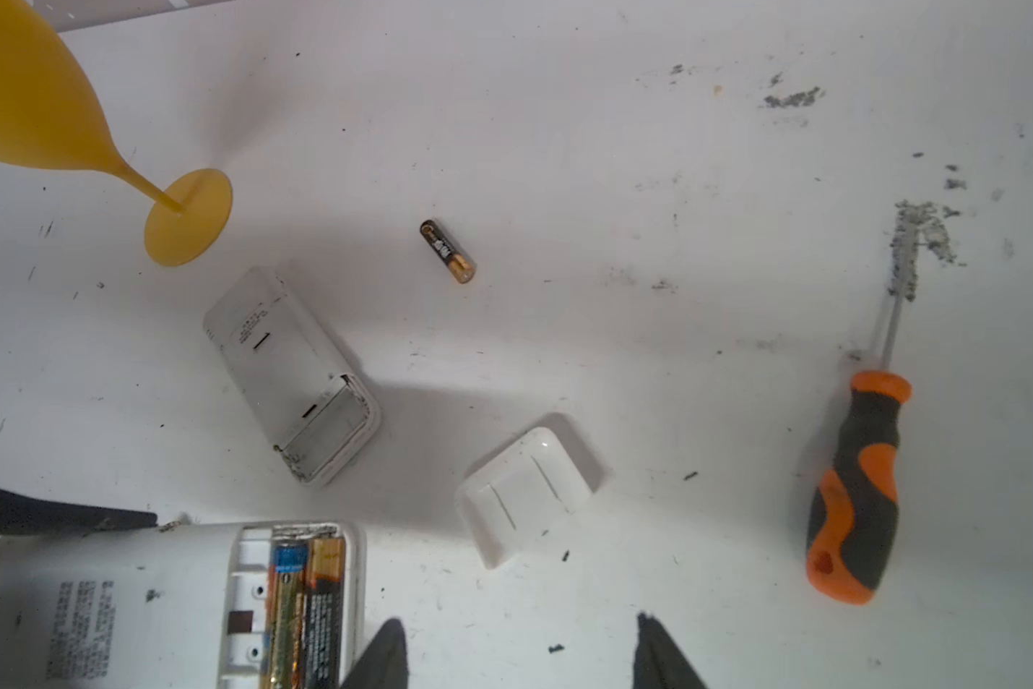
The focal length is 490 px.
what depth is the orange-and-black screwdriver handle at Approx. 0.166m
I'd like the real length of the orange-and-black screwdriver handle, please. Approx. 0.080m
